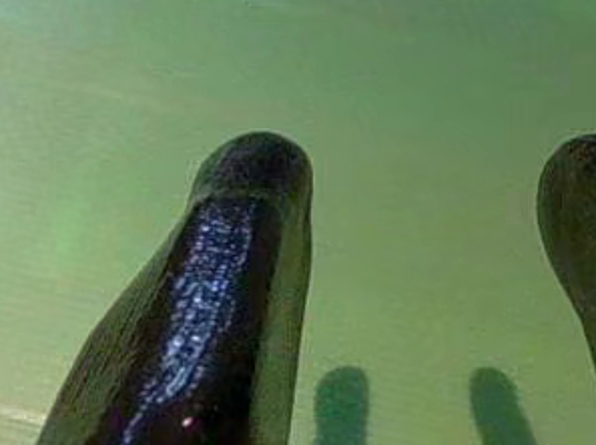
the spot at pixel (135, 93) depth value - 27.5 centimeters
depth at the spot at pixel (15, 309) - 22.6 centimeters
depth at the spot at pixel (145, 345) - 6.5 centimeters
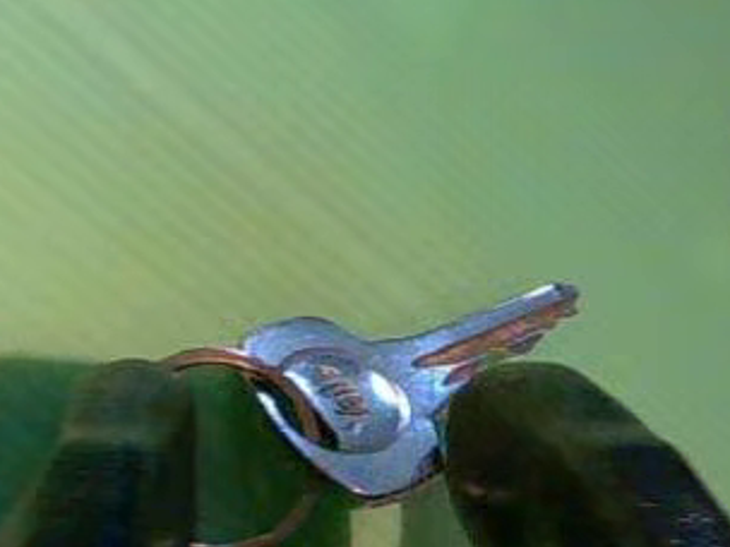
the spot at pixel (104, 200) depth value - 11.2 centimeters
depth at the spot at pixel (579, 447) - 8.0 centimeters
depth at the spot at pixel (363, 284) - 12.5 centimeters
